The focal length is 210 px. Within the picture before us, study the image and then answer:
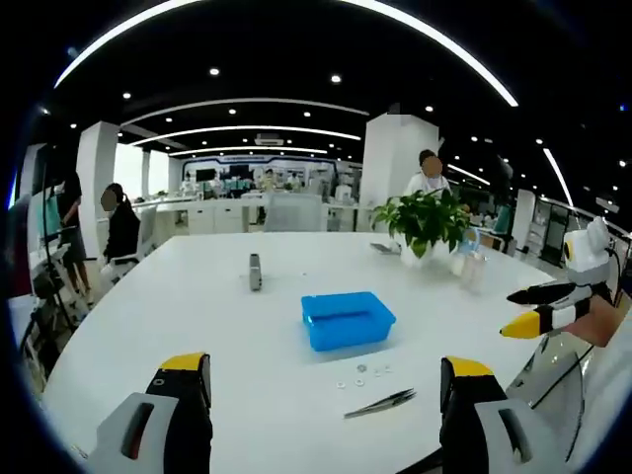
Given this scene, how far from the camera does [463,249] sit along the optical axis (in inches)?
28.84

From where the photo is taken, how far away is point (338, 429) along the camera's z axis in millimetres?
207

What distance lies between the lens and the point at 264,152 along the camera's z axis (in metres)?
5.16

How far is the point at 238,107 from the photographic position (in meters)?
3.18

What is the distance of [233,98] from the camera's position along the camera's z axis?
2672mm

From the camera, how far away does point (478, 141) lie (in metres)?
3.07

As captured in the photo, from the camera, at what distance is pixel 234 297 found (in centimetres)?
49.6

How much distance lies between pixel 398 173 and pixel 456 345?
3272mm

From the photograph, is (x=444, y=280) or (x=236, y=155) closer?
(x=444, y=280)

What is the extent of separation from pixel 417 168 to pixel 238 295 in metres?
3.54

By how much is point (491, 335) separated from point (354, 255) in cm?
62.7

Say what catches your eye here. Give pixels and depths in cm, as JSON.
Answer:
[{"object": "tweezers", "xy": [380, 404], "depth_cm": 24.7}, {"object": "washers", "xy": [361, 367], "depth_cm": 32.2}]

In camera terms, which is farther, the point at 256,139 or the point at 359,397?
the point at 256,139

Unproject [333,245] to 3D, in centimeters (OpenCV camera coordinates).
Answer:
(2.9, -4.8, 101.4)

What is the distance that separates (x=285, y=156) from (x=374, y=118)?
280.8 cm

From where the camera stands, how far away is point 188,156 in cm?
474.5

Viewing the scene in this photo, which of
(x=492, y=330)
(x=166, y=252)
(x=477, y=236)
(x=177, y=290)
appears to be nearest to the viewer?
(x=492, y=330)

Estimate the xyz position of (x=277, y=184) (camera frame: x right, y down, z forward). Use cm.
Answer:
(-136.8, -197.2, 542.4)
